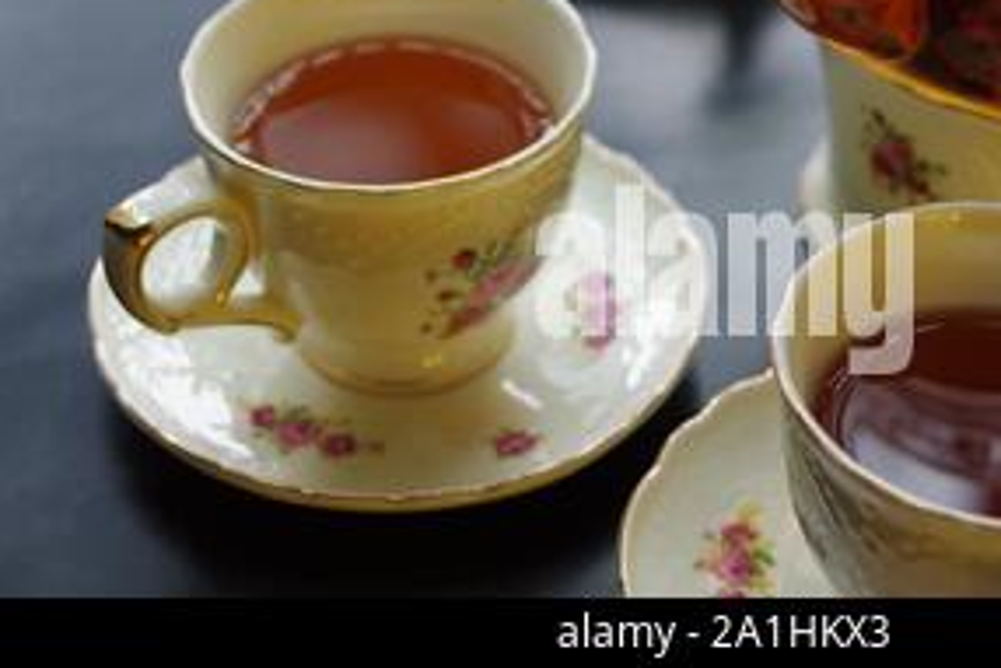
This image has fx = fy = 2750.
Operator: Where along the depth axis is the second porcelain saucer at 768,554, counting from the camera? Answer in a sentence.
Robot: The z-distance from the camera to the second porcelain saucer at 768,554 is 54.3 cm.
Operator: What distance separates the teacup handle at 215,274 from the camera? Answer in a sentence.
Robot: The teacup handle at 215,274 appears at a camera distance of 55.7 cm.
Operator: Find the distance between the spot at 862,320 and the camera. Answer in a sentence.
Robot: From the lens, the spot at 862,320 is about 51.2 cm away.
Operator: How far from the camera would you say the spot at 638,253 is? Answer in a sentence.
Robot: The spot at 638,253 sits 61.2 cm from the camera.
